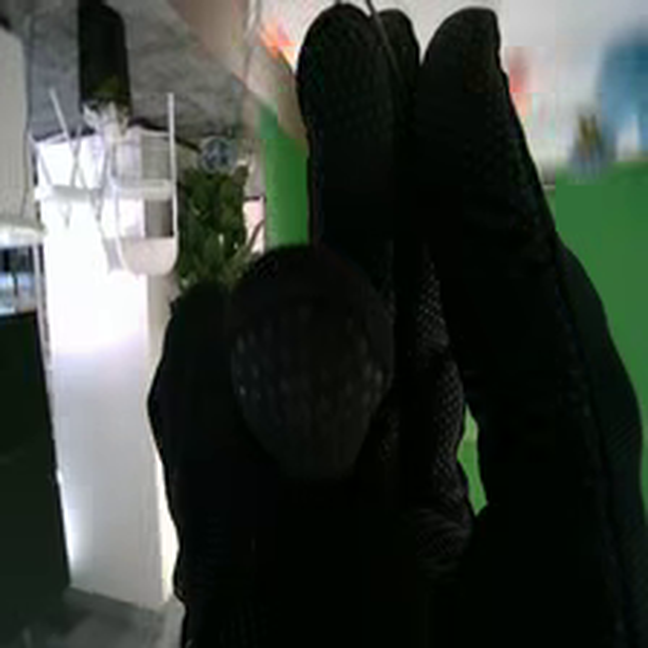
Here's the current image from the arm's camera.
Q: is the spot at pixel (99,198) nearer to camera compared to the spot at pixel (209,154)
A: Yes.
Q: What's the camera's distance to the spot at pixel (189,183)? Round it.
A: 9 feet.
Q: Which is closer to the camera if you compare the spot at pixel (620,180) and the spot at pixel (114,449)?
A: The spot at pixel (620,180).
